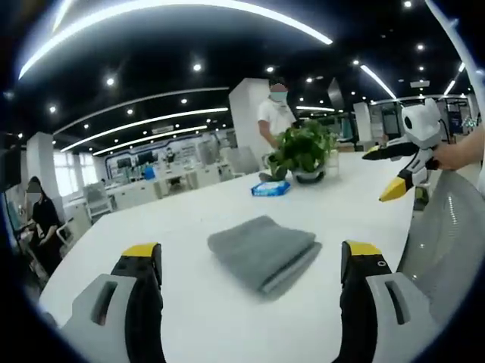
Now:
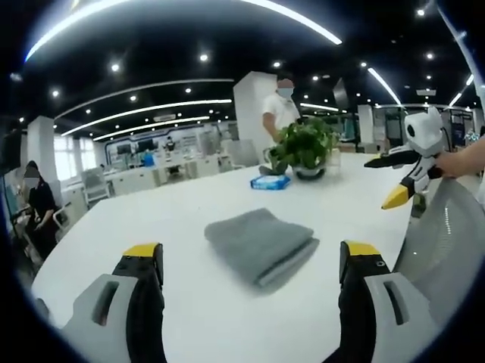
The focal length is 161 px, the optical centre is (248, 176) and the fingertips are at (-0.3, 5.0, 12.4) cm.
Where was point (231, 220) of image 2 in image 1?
[233, 229]
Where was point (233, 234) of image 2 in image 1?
[236, 243]
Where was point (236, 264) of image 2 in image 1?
[240, 272]
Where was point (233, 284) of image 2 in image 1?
[237, 292]
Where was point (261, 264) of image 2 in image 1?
[264, 271]
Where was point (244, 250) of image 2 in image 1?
[247, 259]
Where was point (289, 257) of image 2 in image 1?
[291, 263]
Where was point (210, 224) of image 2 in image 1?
[212, 235]
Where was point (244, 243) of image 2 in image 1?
[247, 252]
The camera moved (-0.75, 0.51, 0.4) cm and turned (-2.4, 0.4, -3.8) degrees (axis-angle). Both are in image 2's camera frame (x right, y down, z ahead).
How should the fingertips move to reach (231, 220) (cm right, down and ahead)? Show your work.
Match in image 1: (233, 229)
Lens distortion: small
Without the rotation = (233, 229) rotated by (2.4, -0.4, 3.8) degrees = (229, 221)
Disparity in x = 229 - 231 = -2 px, too small to triangulate
Depth by eye ≈ 38.4 cm
Right of the camera ≈ -4.3 cm
Down from the camera ≈ 10.7 cm
Offset = (right, down, depth) - fingertips = (-4.3, 10.7, 38.4) - (-0.3, 5.0, 12.4) = (-4.0, 5.7, 26.0) cm
Between the fingers? no
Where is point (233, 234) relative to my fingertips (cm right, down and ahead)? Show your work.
Match in image 1: (236, 243)
Lens distortion: small
Without the rotation = (236, 243) rotated by (2.4, -0.4, 3.8) degrees = (231, 234)
Disparity in x = 231 - 233 = -2 px, too small to triangulate
Depth by eye ≈ 32.4 cm
Right of the camera ≈ -3.2 cm
Down from the camera ≈ 12.3 cm
Offset = (right, down, depth) - fingertips = (-3.2, 12.3, 32.4) - (-0.3, 5.0, 12.4) = (-2.9, 7.3, 20.0) cm
Between the fingers? no
